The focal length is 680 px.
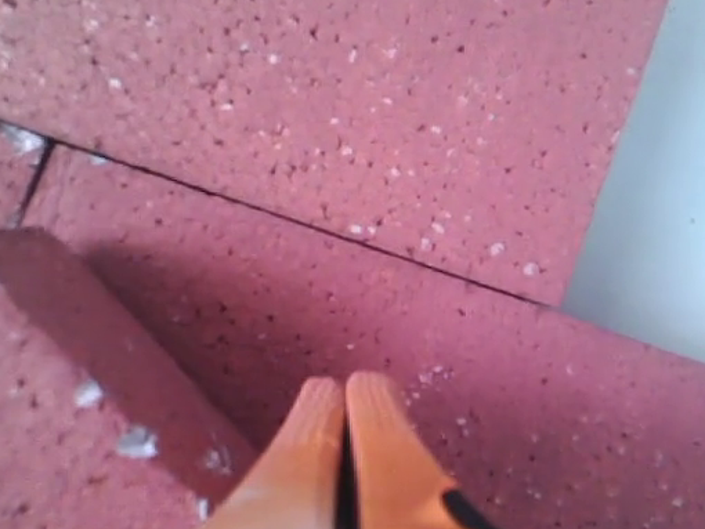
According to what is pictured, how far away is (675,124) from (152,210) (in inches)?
6.34

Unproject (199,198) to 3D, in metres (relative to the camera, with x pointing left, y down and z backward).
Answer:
(0.034, -0.015, -0.151)

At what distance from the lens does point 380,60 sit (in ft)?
0.50

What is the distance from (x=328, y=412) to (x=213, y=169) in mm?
71

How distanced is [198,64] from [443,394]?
0.305 ft

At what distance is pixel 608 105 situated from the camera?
160 millimetres

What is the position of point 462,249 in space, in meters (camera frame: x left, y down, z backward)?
(-0.025, -0.004, -0.158)

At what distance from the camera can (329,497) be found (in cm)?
8.0

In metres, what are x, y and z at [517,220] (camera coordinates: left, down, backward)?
(-0.039, -0.010, -0.159)

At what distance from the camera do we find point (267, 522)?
0.243 feet

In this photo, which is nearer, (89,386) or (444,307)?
(89,386)

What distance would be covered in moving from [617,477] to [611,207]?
8.4cm

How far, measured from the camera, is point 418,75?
15.4cm

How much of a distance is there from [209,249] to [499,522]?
93 millimetres

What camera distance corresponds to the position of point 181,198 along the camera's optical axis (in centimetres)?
15.0

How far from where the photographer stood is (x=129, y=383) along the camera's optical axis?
11.8cm

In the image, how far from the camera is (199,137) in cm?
14.9

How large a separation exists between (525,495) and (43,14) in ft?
0.50

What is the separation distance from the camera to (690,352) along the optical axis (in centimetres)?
22.0

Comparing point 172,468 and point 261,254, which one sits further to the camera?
point 261,254

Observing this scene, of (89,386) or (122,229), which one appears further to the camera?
(122,229)
